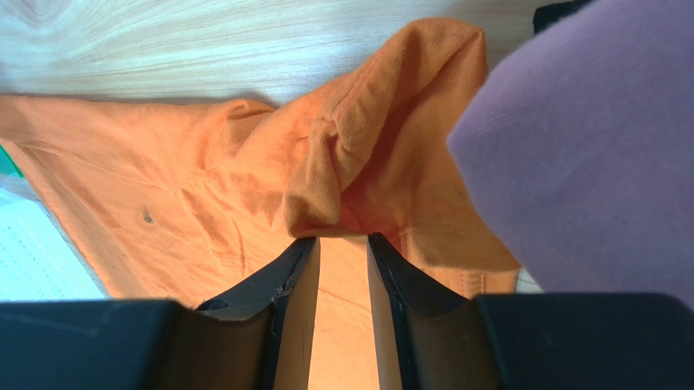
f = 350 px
- How far is pixel (207, 267) from where the picture was taken (cm)?
= 30.1
- Is the separation between pixel (446, 192) and the camera under 7 centimetres? Return a boolean.
= false
- camera to pixel (67, 261) distance pls
(Unit: cm)
= 53.0
- How far is pixel (236, 75) from me, looking through this camera (cm)?
= 17.5
- What depth would a depth sensor at the camera report for pixel (299, 214) (cm)?
= 13.2
- Give me the range from the camera to pixel (182, 115). (Unit: cm)
= 19.8
- Pixel (167, 240) — depth (cm)?
= 31.7
- how far is it pixel (207, 267) to pixel (236, 75)
(Unit: cm)
= 18.7
